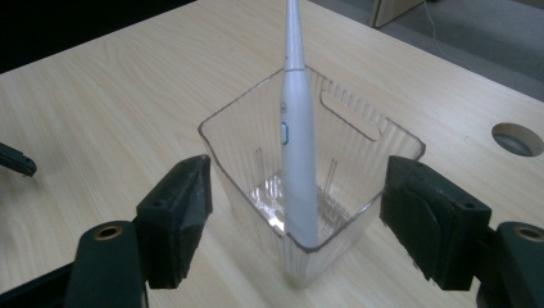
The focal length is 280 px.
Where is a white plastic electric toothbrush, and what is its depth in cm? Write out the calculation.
Pixel: (297, 109)
Endpoints: (281, 124), (312, 123)
Size in the image = sqrt((312 - 281)^2 + (124 - 123)^2) = 31 px
Real size ≈ 2.2 cm
Distance = focal length * real size / size in the image = 280 * 2.2 / 31 = 19.9 cm
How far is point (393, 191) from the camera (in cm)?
9.2
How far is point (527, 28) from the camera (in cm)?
152.9
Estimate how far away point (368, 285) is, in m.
0.22
